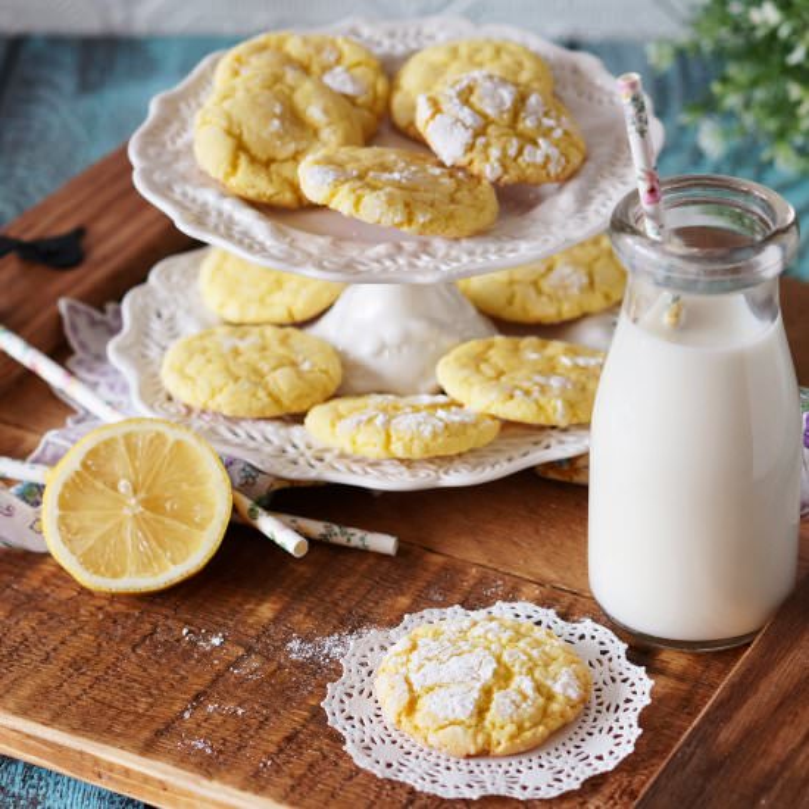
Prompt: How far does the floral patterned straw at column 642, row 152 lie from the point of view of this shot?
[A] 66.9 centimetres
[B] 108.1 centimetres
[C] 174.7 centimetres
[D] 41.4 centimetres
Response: [A]

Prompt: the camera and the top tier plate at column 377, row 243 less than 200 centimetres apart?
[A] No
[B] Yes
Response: [B]

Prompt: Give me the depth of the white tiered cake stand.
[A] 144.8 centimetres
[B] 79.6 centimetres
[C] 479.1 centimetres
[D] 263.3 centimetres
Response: [B]

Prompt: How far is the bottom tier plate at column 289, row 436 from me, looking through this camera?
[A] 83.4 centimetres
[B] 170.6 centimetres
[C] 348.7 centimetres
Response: [A]

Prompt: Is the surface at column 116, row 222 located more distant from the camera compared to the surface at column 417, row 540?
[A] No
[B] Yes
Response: [B]

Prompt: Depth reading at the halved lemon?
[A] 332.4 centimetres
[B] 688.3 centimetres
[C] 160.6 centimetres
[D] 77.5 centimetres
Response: [D]

